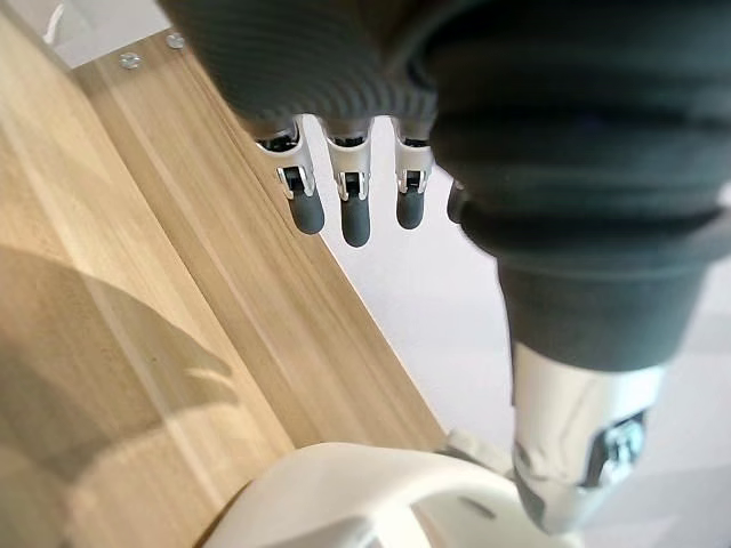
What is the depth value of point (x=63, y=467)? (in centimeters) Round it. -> 6 centimeters
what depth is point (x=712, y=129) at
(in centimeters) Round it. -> 4 centimeters
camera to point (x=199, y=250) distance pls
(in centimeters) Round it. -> 14 centimeters
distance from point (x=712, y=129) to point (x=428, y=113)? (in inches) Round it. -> 2 inches
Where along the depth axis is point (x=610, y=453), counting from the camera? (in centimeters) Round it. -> 6 centimeters
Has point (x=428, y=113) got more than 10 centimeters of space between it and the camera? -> nope
